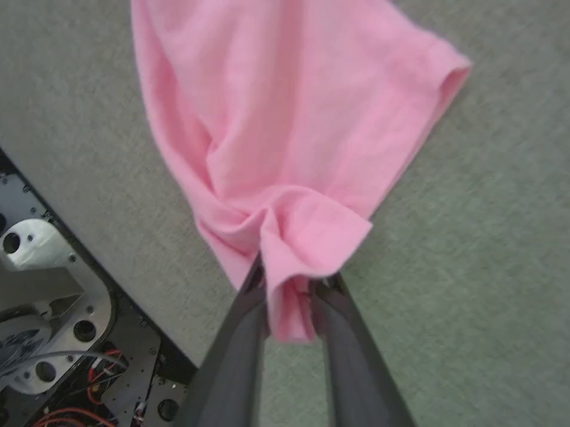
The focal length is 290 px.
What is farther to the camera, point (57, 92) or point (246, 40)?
point (57, 92)

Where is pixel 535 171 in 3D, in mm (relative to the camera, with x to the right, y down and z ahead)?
(97, -16, 107)

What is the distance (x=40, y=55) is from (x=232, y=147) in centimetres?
10.7

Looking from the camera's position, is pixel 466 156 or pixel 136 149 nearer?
pixel 466 156

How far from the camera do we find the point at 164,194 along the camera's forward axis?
0.132 meters

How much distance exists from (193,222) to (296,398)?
0.089 metres

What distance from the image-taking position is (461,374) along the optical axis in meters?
0.111

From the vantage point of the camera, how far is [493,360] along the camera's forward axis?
0.360ft

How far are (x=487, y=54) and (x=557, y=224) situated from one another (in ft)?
0.234

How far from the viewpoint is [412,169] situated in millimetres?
112

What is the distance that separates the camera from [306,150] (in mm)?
121

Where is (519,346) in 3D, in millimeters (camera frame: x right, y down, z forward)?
(91, 52, 108)

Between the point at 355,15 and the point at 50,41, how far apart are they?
138 millimetres

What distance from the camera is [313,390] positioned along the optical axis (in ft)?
0.415

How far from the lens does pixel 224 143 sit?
0.118 meters

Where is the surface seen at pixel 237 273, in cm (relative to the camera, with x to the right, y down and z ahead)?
(-2.0, 2.5, 12.2)

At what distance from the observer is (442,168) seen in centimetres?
11.1

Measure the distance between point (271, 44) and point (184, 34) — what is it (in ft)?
0.117

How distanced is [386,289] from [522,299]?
52mm

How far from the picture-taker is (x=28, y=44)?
136mm

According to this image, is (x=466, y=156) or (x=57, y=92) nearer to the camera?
(x=466, y=156)
